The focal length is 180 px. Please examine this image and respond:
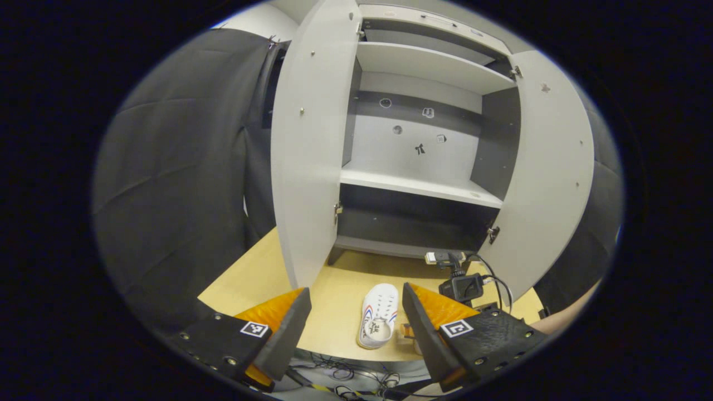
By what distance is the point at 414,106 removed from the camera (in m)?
0.547

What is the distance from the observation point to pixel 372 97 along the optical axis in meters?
0.551

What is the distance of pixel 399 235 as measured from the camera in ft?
1.794

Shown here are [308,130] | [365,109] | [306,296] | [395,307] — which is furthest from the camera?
[365,109]

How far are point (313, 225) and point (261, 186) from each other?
2.605 feet

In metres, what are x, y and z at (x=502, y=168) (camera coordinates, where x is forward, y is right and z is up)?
(0.408, 0.457, 0.116)

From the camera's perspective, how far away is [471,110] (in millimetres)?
510

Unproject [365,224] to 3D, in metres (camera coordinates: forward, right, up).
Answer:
(0.599, 0.031, -0.089)

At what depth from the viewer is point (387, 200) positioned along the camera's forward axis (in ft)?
2.251

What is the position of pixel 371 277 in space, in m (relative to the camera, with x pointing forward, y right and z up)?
(0.510, 0.047, -0.273)

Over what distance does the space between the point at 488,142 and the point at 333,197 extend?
589mm

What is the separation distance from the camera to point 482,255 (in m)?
0.426

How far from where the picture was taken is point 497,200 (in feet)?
1.320

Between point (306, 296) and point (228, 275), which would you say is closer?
point (306, 296)

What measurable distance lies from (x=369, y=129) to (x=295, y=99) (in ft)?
1.631

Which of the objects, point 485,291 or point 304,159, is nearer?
point 304,159

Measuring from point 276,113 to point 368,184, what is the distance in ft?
0.981

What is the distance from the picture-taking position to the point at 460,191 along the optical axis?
0.437 m

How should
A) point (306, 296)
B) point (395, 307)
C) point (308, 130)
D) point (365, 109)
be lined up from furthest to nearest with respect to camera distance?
point (365, 109) → point (395, 307) → point (308, 130) → point (306, 296)

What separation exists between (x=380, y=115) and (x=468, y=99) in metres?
0.385

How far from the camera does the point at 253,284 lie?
0.400 m

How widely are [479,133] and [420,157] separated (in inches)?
11.50
